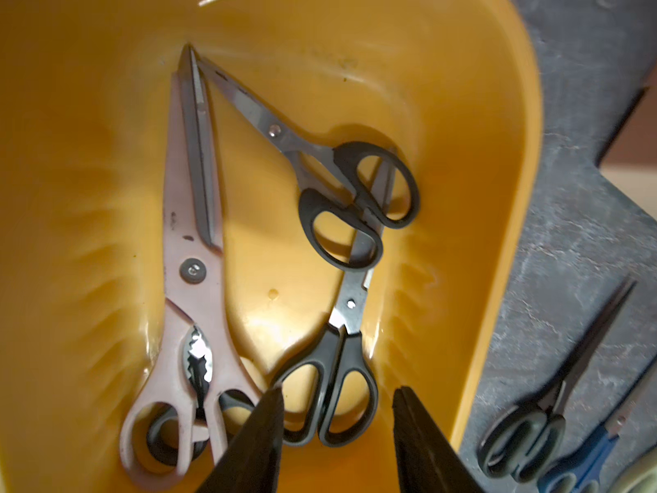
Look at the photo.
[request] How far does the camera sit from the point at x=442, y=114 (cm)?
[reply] 11.9 cm.
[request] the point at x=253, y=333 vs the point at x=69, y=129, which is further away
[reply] The point at x=253, y=333.
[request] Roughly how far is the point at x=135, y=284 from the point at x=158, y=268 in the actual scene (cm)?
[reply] 1.3 cm.
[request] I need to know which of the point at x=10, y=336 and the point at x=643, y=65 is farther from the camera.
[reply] The point at x=643, y=65.
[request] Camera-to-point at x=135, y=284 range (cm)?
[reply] 14.1 cm.
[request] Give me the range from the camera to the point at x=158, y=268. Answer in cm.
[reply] 14.1 cm.
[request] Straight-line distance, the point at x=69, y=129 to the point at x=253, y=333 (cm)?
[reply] 11.3 cm.
